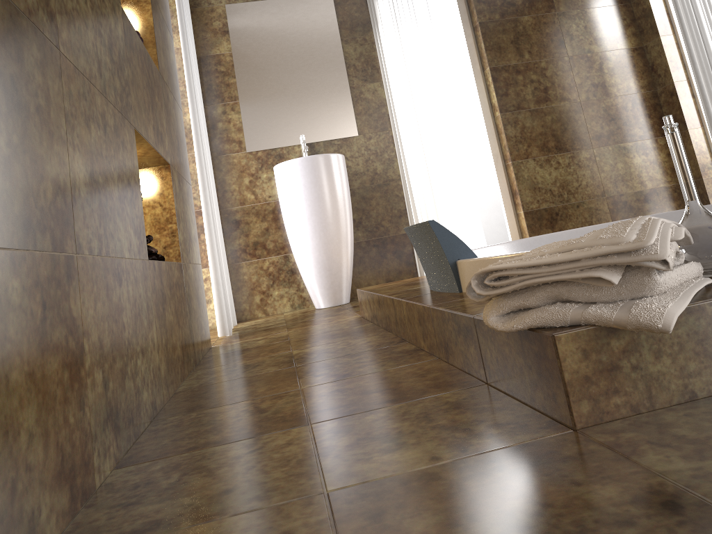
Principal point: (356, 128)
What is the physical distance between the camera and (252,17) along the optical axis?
13.9ft

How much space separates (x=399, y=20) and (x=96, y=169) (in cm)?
339

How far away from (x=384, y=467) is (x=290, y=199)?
2.88 m

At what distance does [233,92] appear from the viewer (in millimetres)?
4115

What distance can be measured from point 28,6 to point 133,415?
2.62ft

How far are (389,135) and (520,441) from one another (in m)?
3.42

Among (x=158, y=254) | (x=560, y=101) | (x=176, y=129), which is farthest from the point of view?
(x=560, y=101)

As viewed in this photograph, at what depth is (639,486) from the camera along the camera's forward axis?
23.7 inches

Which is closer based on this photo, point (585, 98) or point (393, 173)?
point (393, 173)

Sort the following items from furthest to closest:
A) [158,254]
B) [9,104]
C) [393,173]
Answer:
[393,173] > [158,254] > [9,104]

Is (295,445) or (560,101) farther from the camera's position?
(560,101)

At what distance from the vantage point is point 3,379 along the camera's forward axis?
0.67 meters

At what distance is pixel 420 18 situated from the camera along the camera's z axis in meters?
4.42

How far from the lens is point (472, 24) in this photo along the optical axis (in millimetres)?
4601

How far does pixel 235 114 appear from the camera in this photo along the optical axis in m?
4.08

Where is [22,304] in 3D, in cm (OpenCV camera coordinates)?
(-41, 22, 75)

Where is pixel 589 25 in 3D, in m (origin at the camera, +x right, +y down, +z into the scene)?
(1.79, -0.79, 4.60)

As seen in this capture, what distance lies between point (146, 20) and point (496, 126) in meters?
2.85

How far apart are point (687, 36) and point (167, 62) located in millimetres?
3456

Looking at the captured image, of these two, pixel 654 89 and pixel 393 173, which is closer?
pixel 393 173

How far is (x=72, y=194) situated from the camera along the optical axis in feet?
3.31

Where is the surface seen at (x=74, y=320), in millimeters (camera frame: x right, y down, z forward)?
(-434, 297, 928)

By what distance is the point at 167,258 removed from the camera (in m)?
2.11
